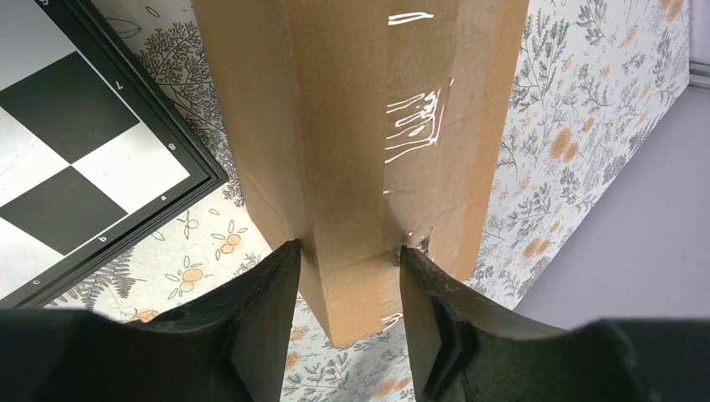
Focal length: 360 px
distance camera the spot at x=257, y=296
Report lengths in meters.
Approximately 0.085 meters.

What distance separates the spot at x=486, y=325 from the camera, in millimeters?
Looks like 65 millimeters.

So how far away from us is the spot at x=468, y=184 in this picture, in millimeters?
Approximately 154 millimeters.

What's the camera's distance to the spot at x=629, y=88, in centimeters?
The depth is 47.2 centimeters.

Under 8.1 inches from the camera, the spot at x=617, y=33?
Nope

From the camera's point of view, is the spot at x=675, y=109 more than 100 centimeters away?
Nope

